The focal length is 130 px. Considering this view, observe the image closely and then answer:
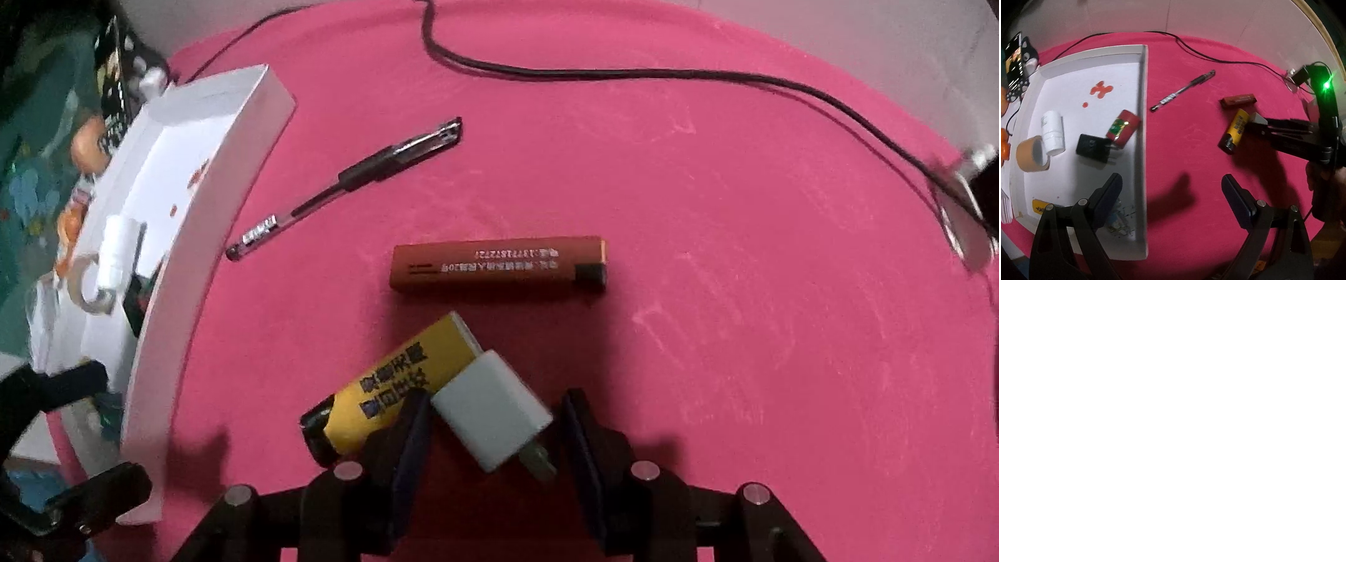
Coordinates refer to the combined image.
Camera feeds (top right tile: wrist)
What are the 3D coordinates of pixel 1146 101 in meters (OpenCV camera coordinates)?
(-0.030, -0.046, 0.148)

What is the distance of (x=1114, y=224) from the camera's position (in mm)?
138

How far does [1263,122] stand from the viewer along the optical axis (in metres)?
0.181

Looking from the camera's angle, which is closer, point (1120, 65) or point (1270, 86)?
point (1120, 65)

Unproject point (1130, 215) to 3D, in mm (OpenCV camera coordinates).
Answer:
(-53, 96, 146)

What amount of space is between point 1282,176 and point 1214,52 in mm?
305

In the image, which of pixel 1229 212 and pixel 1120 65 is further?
pixel 1120 65

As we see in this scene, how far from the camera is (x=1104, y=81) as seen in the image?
190mm

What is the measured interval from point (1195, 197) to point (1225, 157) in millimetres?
72

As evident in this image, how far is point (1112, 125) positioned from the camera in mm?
147

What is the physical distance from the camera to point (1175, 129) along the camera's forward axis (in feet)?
0.608

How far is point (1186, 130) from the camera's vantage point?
0.187m

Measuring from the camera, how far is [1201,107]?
20.1 cm

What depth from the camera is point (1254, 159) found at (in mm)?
188

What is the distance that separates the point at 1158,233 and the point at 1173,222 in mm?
26

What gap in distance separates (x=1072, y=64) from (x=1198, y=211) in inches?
13.25

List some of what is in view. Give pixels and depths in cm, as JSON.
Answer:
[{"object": "white tray", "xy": [1142, 150], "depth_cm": 13.8}]

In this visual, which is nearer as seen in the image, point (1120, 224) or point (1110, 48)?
point (1120, 224)
